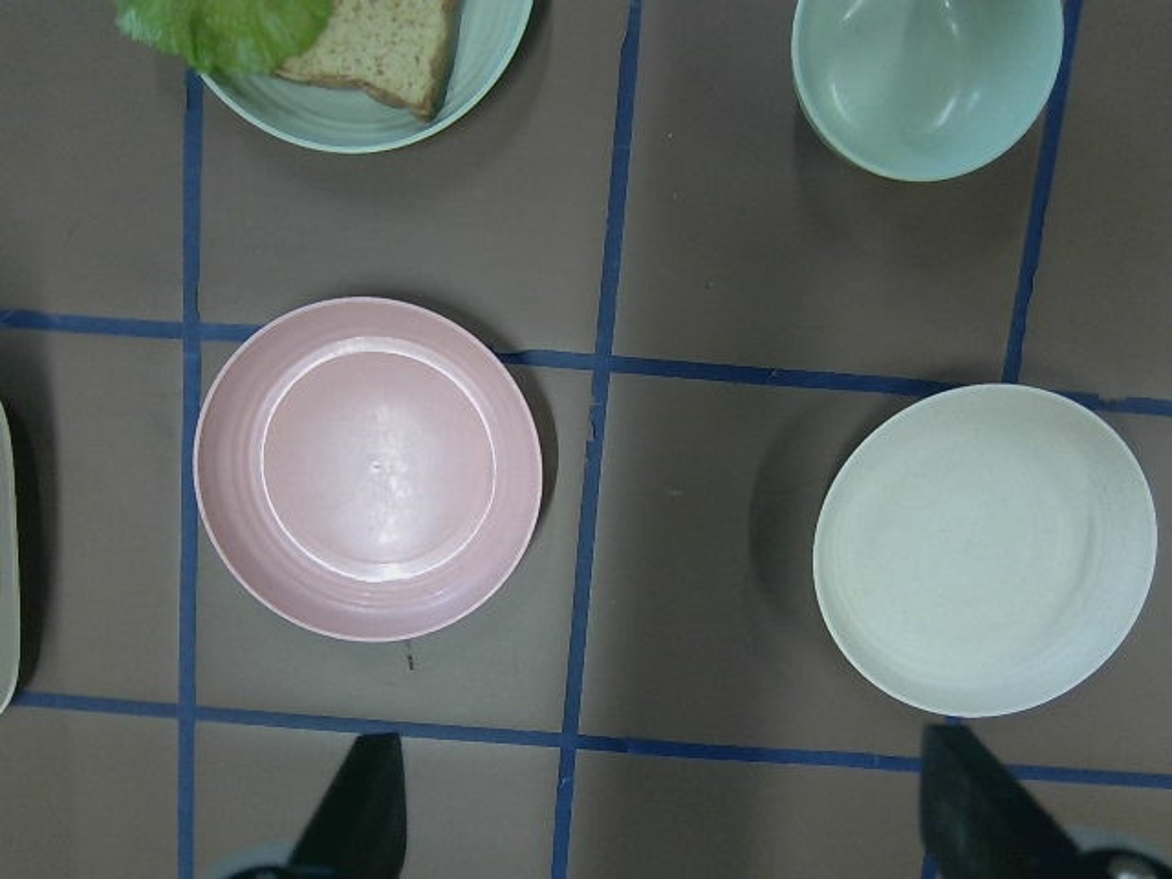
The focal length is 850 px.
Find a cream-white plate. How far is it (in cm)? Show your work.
Pixel: (986, 548)
Edges: (986, 385), (986, 716)
Apparent size = 716 - 385 = 331 px
True size ~ 20.0 cm
Depth = focal length * true size / apparent size = 850 * 20.0 / 331 = 51.4 cm
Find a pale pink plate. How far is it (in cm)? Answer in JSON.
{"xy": [368, 467], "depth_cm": 50.8}
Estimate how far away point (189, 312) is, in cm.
49.8
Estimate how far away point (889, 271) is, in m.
0.50
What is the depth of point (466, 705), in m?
0.54
